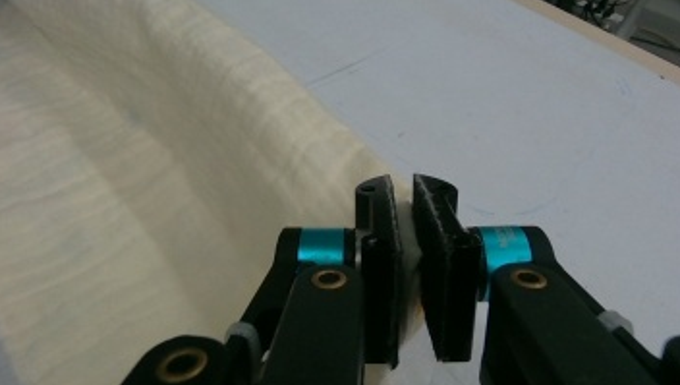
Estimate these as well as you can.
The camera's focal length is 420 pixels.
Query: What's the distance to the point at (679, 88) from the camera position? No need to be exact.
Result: 27 cm
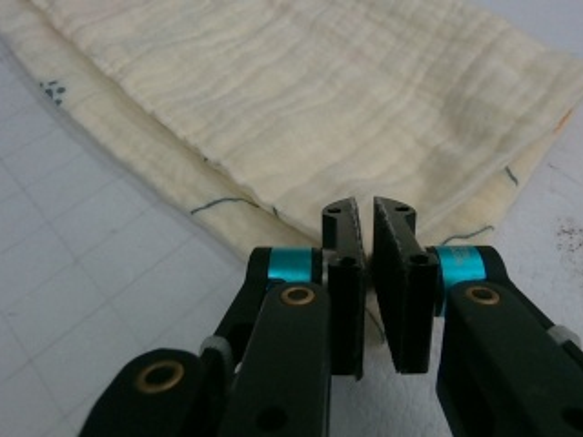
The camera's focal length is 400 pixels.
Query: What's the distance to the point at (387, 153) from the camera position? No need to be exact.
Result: 13 cm
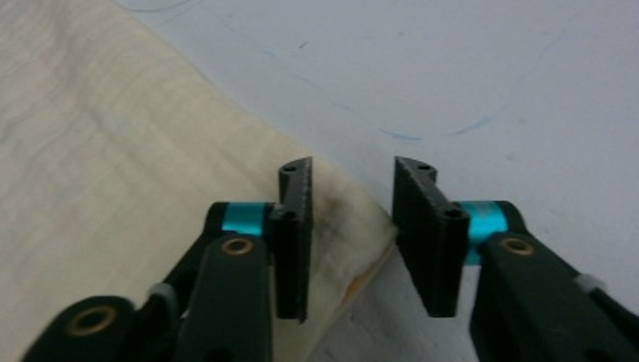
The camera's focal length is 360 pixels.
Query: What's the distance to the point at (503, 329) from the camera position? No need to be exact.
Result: 6 cm
